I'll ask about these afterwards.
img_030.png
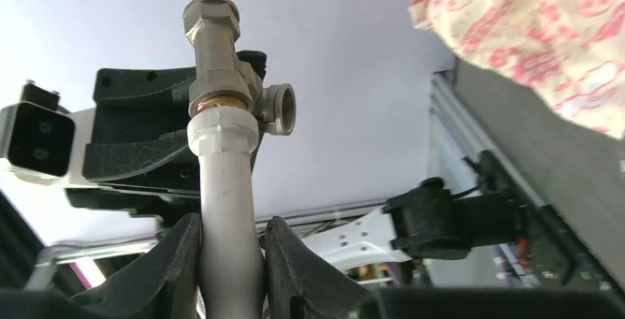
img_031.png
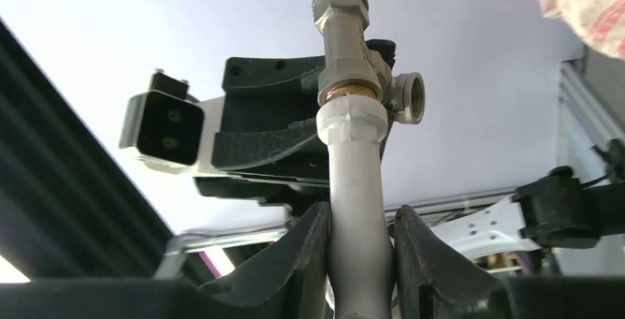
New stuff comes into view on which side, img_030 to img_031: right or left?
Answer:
left
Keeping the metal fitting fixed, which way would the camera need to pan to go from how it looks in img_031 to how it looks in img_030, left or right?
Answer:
right
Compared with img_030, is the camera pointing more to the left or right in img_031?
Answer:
left
